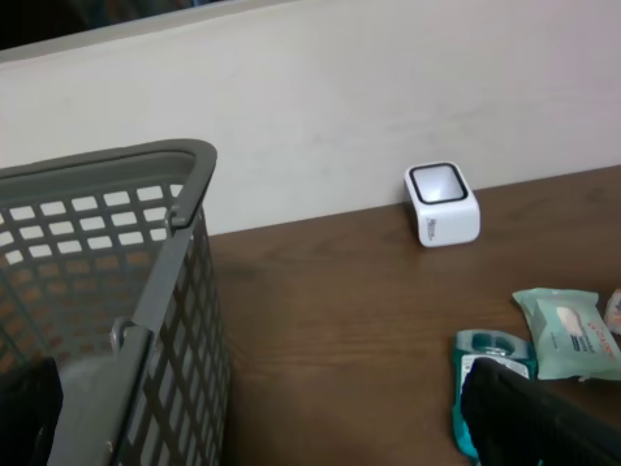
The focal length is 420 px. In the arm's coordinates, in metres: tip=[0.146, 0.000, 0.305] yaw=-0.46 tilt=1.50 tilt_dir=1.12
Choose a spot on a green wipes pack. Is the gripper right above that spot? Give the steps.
Green wipes pack: pixel (577, 350)
Where the gripper would land: below the image
Gap right in the image ~ 0.268 m
Gap up in the image ~ 0.228 m
Image right, in the arm's axes = (cos(yaw), sin(yaw)) = (cos(-0.46), sin(-0.46)) = (0.896, -0.444)
Image up, in the arm's axes = (-sin(yaw), cos(yaw)) = (0.444, 0.896)
Move = gap right * image right + gap up * image up = 0.268 * (0.896, -0.444) + 0.228 * (0.444, 0.896) = (0.341, 0.085) m
Goal = tip + move = (0.146, 0.000) + (0.341, 0.085) = (0.487, 0.085) m
Length of the move = sqrt(0.341**2 + 0.085**2) = 0.351 m
Lined up (within 0.02 m)? 0.351 >= 0.02, so no
